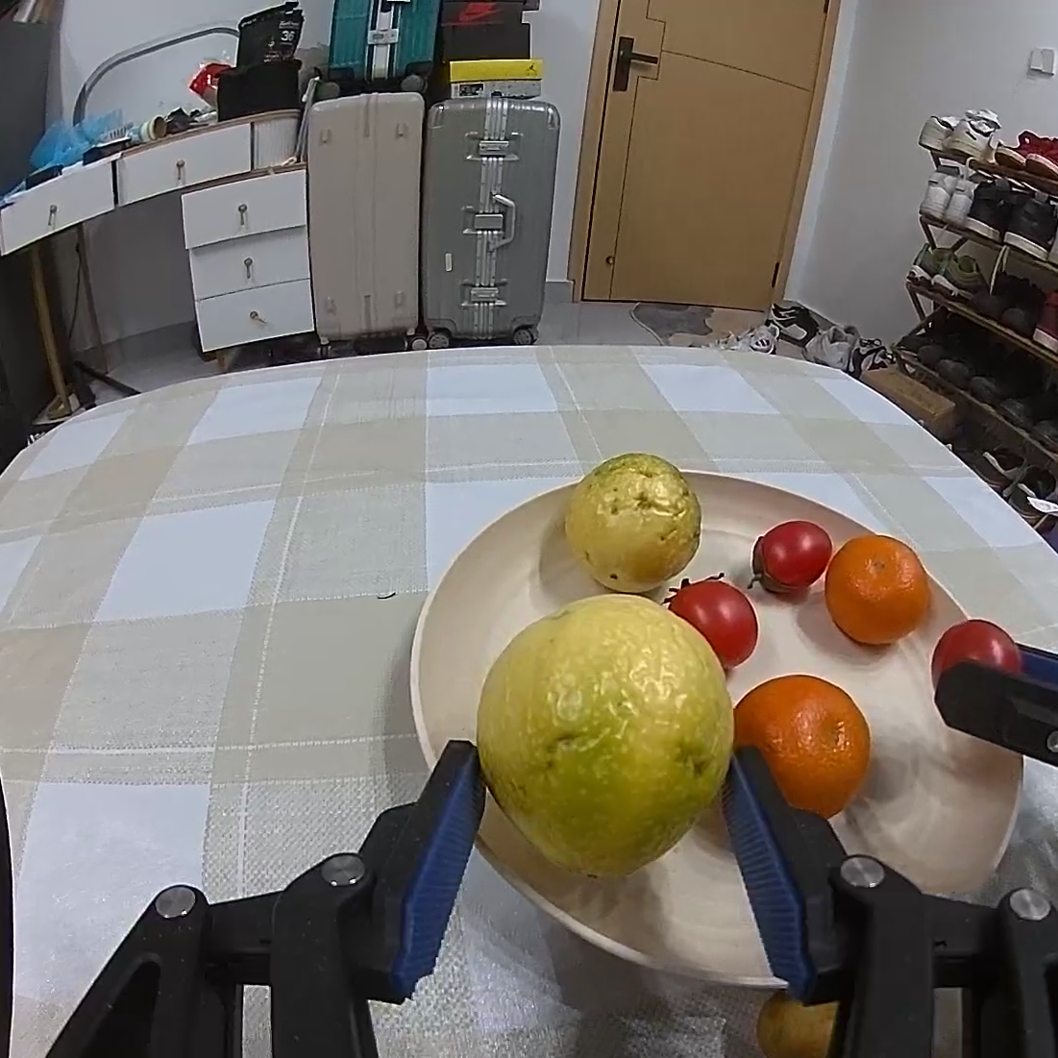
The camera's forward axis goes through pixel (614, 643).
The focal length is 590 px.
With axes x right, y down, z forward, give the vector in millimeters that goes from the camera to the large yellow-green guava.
(1, 22, 97)
